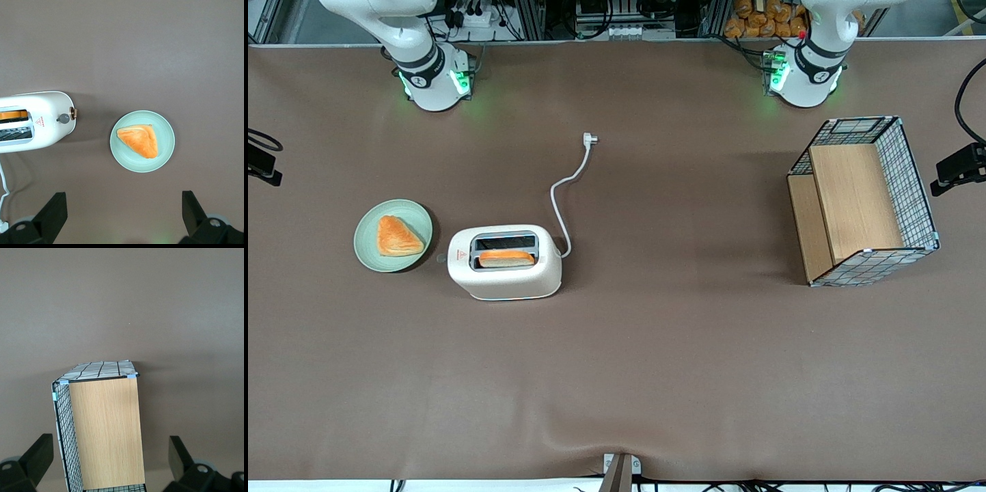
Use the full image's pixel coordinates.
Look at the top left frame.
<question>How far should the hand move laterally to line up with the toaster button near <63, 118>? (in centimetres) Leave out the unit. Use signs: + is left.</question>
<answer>16.8</answer>
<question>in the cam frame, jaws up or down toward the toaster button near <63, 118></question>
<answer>up</answer>
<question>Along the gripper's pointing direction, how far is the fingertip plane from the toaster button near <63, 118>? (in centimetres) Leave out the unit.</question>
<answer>31.1</answer>
